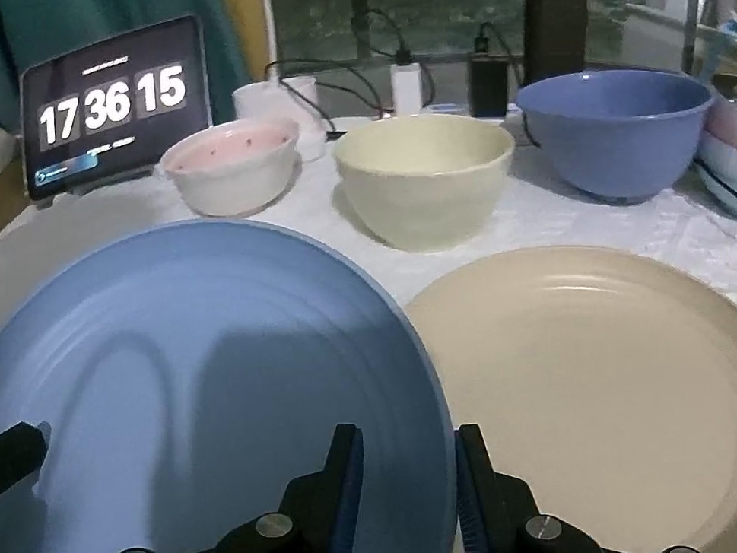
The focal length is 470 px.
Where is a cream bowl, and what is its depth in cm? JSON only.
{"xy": [424, 177], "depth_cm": 25.6}
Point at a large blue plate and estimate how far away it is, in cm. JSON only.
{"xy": [199, 395], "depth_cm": 15.1}
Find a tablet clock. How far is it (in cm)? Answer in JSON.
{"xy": [112, 112], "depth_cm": 42.3}
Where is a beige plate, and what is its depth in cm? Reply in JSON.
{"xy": [617, 403], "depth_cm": 19.9}
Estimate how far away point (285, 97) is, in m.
0.443
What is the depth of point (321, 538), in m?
0.074
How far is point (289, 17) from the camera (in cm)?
170.0
